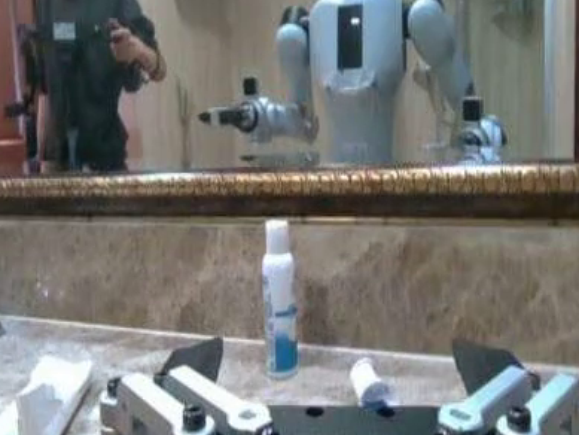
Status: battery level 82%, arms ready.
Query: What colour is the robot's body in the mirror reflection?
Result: Light grey
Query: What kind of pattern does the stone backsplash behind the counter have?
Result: Mottled and marbled
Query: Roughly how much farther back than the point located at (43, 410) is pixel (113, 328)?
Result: roughly 28.8 cm
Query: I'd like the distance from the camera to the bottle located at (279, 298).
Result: roughly 57.0 cm
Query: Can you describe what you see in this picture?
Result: A white and blue bottle stands on a stone counter below a framed mirror that reflects a robot and a person, with gripper fingers at the bottom edge and a small white object lying nearby.
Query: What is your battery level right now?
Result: 82%
